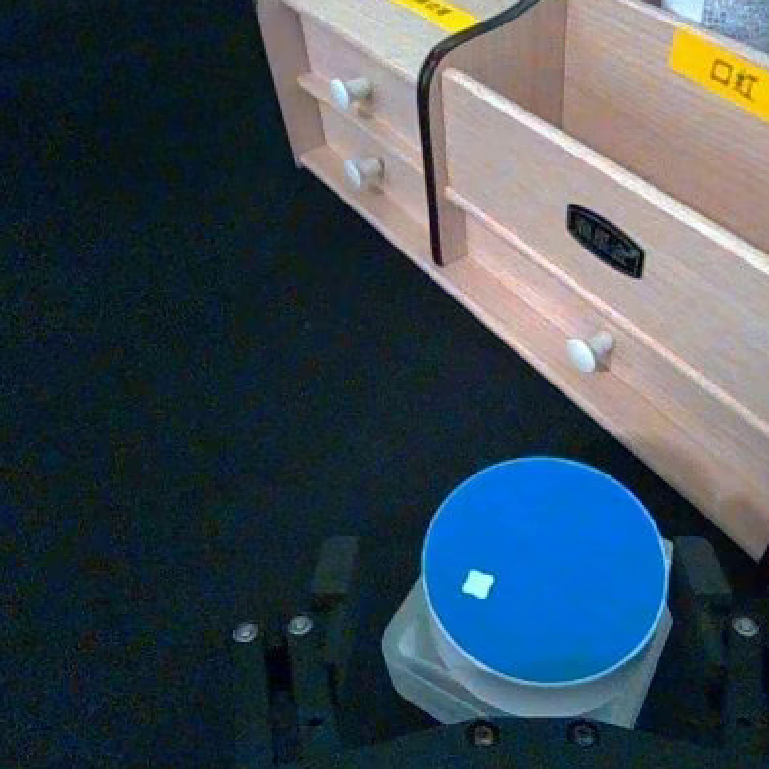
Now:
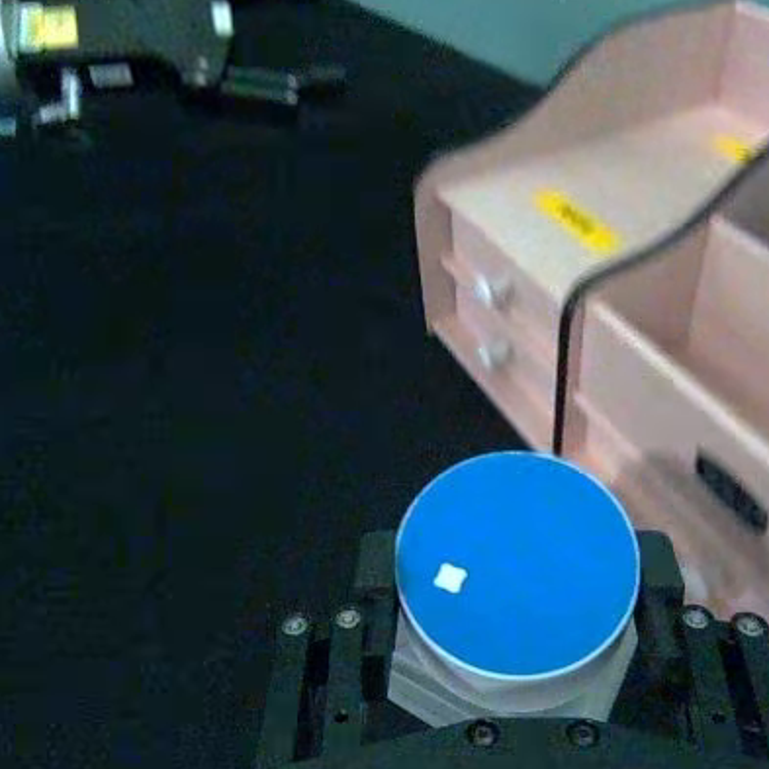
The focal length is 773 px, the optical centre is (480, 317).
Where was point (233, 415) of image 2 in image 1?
[86, 269]
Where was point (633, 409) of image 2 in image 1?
[503, 183]
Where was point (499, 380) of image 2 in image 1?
[371, 196]
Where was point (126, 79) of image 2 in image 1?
out of view
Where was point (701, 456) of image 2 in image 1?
[573, 213]
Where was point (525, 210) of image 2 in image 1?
[376, 3]
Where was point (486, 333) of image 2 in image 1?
[355, 153]
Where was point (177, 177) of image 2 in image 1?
[3, 45]
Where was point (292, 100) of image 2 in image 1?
out of view
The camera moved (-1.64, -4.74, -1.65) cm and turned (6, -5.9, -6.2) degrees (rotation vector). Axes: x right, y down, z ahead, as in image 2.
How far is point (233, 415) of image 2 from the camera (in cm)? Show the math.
Match in image 1: (86, 269)
Lens distortion: small
Without the rotation = (86, 269) rotated by (-6, 5.9, 6.2) degrees = (185, 314)
Parallax in y = 314 - 415 = -101 px
Pixels from centre = 314 - 317 = -3 px
Depth = (focal length * move down - pixels from centre * move ahead) / parallax = (773 * (-4.74) - (-3) * (-1.65)) / (-101) = (-3664.02 - 4.95) / (-101) = -3668.97 / (-101) = 36.3 cm
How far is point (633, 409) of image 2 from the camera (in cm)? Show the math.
Match in image 1: (503, 183)
Lens distortion: small
Without the rotation = (503, 183) rotated by (-6, 5.9, 6.2) degrees = (592, 272)
Parallax in y = 272 - 409 = -137 px
Pixels from centre = 272 - 317 = -45 px
Depth = (focal length * move down - pixels from centre * move ahead) / parallax = (773 * (-4.74) - (-45) * (-1.65)) / (-137) = (-3664.02 - 74.25) / (-137) = -3738.27 / (-137) = 27.3 cm
